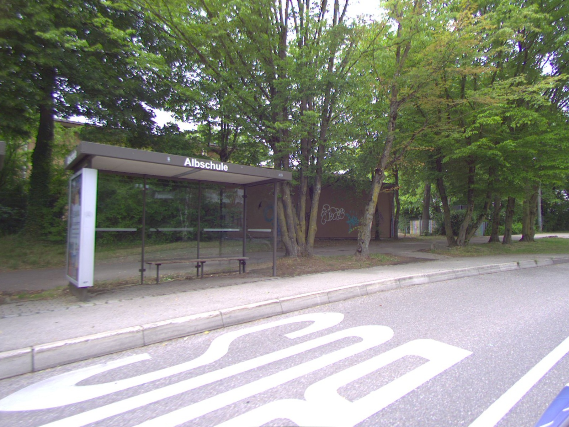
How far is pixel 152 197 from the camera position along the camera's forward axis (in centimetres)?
1314

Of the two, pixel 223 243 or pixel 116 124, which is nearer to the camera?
pixel 116 124

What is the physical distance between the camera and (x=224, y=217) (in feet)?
52.6

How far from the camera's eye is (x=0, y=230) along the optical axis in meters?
11.8

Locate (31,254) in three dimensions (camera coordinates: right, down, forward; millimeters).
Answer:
(-7536, 1162, 10748)

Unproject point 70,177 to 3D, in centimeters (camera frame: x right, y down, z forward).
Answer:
(-768, -126, 1292)

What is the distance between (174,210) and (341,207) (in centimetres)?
1170

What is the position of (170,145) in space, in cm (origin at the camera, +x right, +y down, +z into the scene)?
(-443, -257, 1392)

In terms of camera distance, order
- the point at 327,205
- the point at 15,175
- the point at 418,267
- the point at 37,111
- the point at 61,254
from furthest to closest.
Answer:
the point at 327,205 → the point at 15,175 → the point at 37,111 → the point at 61,254 → the point at 418,267

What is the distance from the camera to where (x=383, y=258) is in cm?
1110

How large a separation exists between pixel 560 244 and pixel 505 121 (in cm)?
687

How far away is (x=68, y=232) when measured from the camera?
12479 millimetres

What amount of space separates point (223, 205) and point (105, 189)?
4.71 m

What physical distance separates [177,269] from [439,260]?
25.7 feet

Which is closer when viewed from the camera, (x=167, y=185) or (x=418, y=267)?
(x=418, y=267)

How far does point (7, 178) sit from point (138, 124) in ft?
22.0

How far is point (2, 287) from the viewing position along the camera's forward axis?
7.14m

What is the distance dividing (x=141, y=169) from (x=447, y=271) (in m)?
7.06

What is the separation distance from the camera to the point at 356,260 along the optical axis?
1045cm

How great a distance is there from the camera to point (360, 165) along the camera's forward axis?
16.4m

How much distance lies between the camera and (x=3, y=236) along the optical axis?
12.1 m

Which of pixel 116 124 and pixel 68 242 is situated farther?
pixel 68 242

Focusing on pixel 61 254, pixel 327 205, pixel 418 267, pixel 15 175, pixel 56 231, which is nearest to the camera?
pixel 418 267
